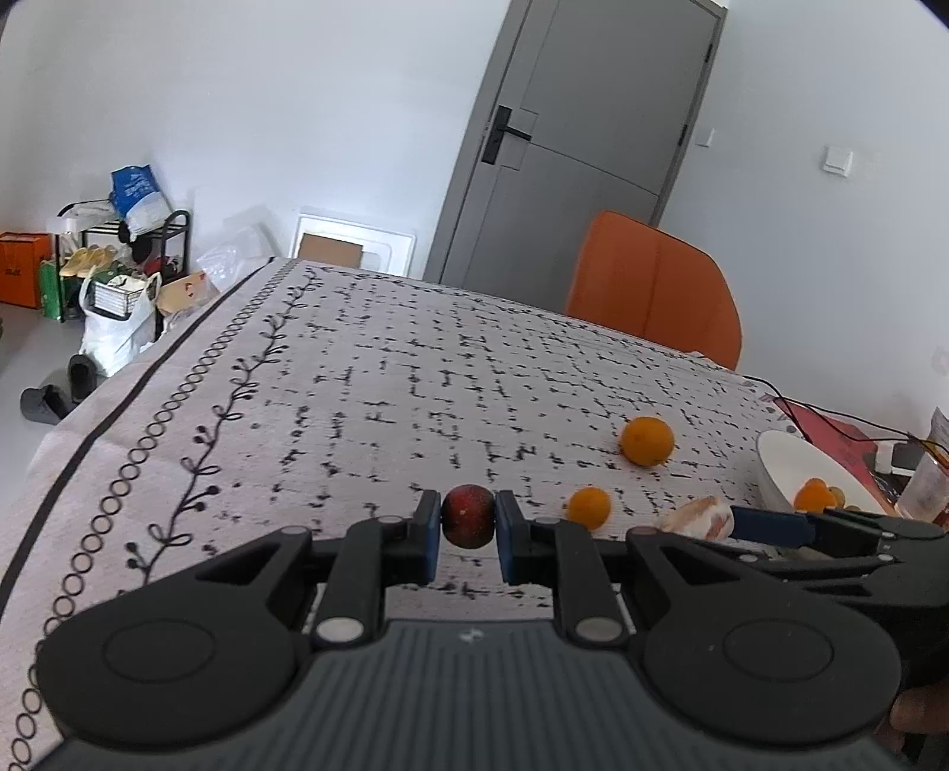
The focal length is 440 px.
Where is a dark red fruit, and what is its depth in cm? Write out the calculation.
Position in the image: (466, 509)
Endpoints: (467, 485), (467, 548)
Span in pixels = 548 - 485 = 63 px
Actual span ~ 2.0 cm
Distance from the camera = focal length * actual span / span in pixels = 440 * 2.0 / 63 = 14.0 cm
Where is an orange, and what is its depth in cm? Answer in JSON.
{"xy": [647, 440], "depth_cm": 28.4}
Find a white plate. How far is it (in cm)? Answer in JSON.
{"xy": [789, 461], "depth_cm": 33.4}
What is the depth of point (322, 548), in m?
0.090
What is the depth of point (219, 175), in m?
1.346
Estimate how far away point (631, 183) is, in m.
1.570
